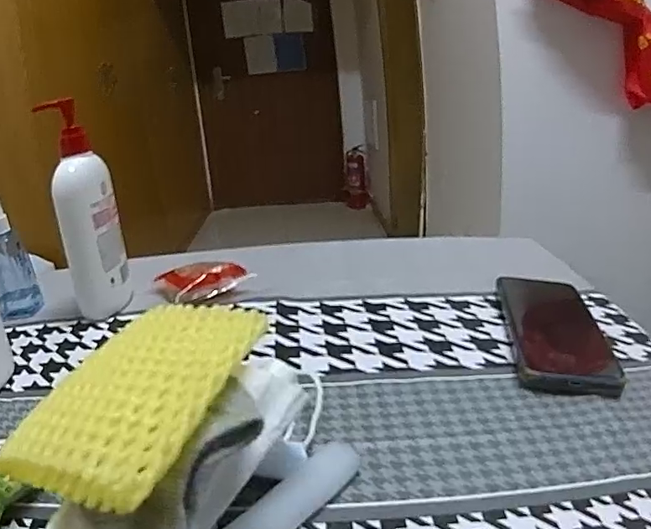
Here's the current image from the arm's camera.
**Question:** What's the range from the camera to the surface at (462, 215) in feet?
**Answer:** 5.6

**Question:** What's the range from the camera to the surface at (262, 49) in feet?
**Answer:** 11.9

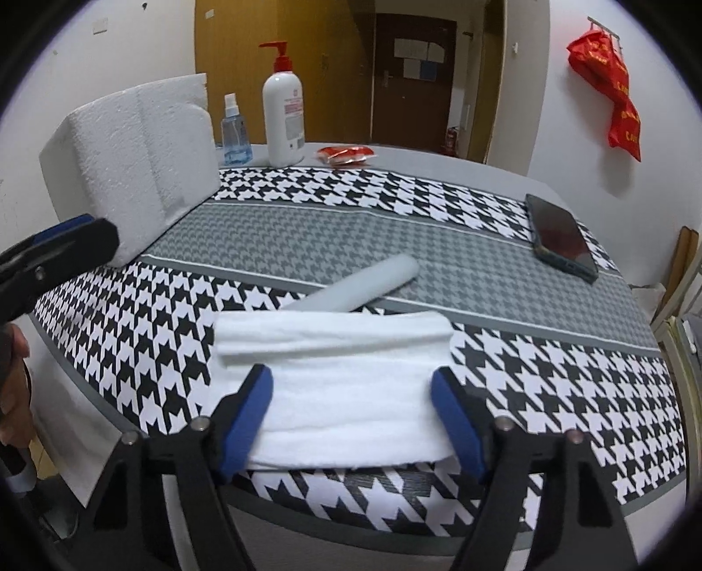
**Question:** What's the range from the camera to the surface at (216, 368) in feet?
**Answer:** 0.4

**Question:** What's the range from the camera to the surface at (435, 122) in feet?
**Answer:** 9.7

